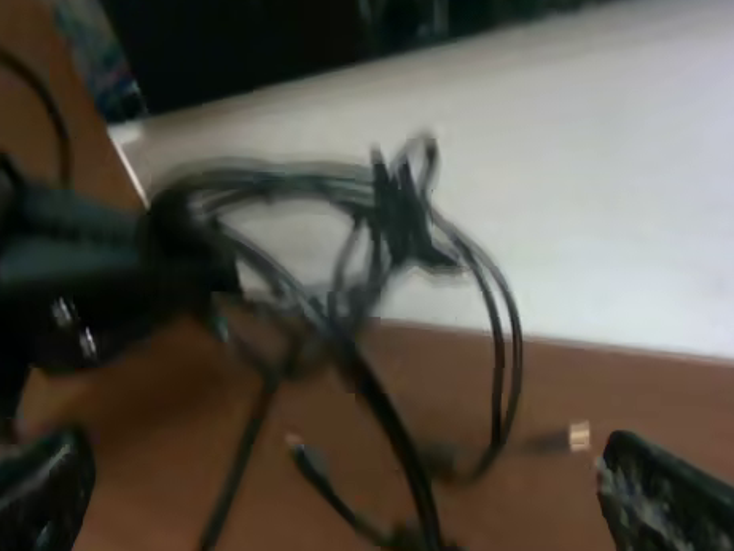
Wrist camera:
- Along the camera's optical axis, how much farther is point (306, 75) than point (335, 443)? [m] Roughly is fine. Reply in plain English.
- Roughly 0.12m farther from the camera.
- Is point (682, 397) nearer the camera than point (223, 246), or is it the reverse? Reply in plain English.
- That's point (223, 246).
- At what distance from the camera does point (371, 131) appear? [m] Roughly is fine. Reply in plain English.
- Somewhere near 0.67m.
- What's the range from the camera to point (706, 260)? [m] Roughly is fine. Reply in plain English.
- Around 0.55m.
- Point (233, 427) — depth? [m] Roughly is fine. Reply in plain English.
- 0.74m.
